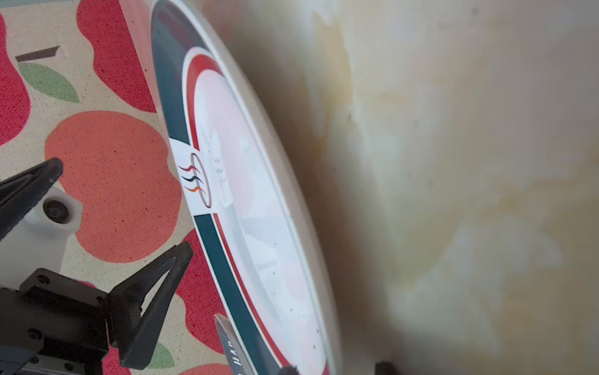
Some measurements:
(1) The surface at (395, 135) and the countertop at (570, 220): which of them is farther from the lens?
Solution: surface at (395, 135)
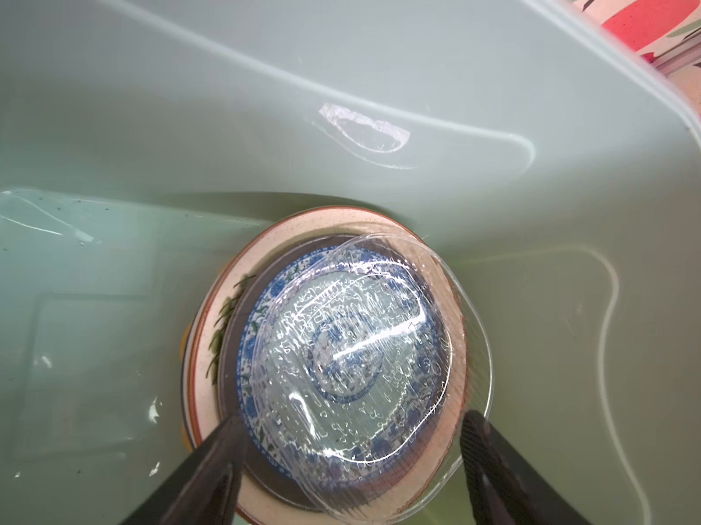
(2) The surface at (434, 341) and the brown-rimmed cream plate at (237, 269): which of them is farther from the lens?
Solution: surface at (434, 341)
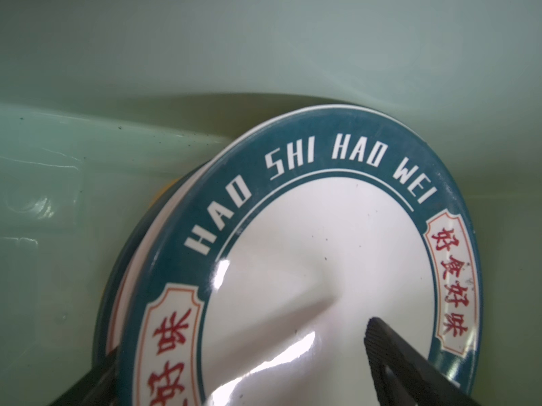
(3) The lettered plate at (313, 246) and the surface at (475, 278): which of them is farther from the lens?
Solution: surface at (475, 278)
